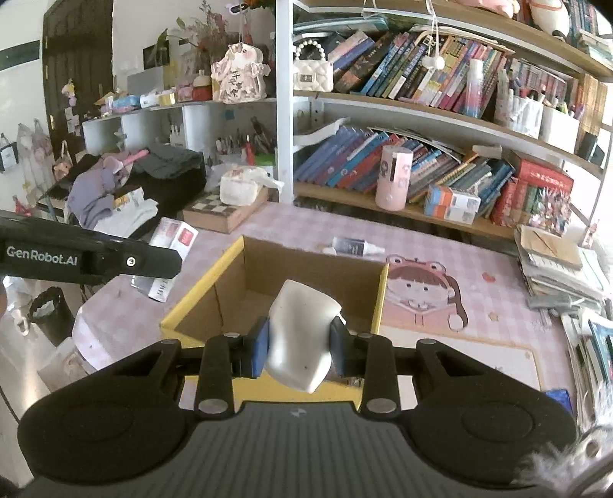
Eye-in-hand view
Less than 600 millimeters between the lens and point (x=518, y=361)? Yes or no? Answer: yes
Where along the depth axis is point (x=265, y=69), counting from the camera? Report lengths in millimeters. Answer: 689
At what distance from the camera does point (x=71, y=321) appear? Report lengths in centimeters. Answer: 112.7
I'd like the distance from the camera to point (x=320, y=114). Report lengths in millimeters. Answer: 935
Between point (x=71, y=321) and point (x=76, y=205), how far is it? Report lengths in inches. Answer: 30.5
